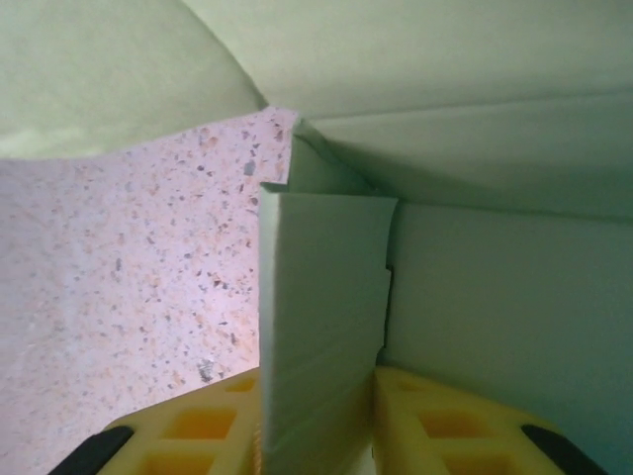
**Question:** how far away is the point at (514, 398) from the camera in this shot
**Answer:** About 7.5 centimetres

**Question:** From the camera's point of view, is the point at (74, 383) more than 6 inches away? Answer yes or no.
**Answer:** Yes

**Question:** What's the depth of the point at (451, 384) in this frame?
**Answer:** About 8.1 centimetres

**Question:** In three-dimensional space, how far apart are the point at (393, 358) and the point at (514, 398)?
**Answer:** About 2.5 centimetres

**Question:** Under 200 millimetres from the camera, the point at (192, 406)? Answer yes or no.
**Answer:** Yes

